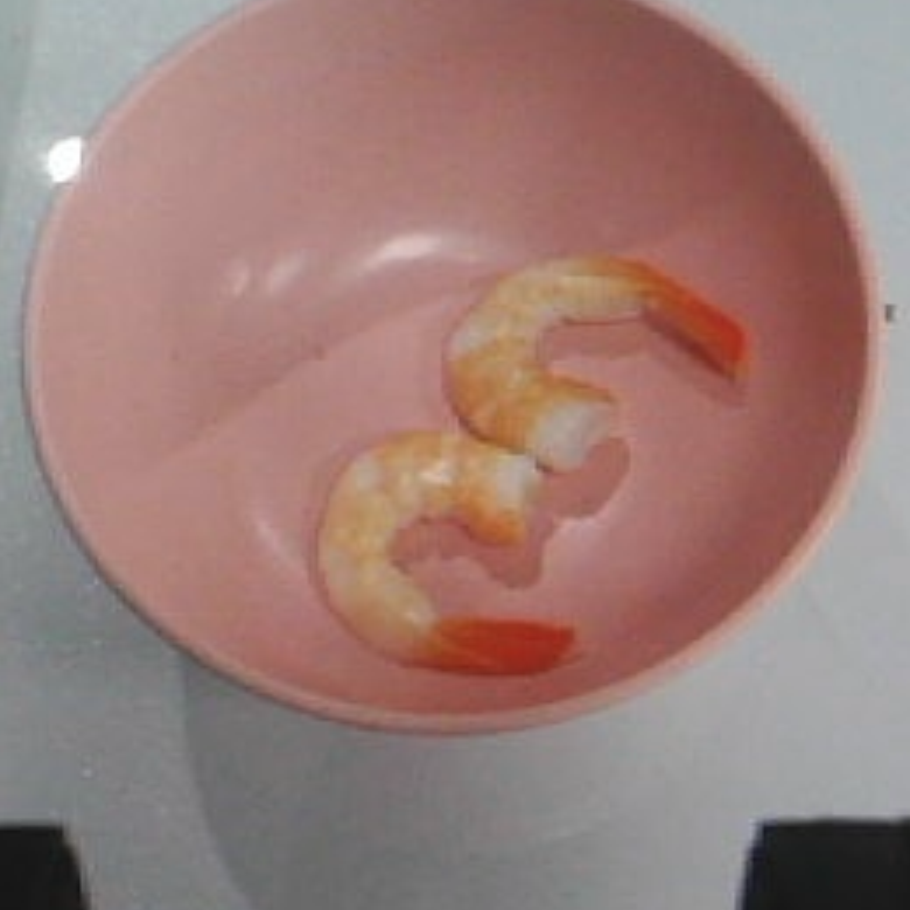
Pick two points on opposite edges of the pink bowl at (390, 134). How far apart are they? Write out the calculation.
Real size ~ 13.4 cm
Opposite edges: (26, 343), (876, 343)
Size in pixels = 876 - 26 = 850 px
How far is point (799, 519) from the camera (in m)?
0.266
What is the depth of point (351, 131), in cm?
31.7
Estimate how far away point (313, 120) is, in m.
0.313
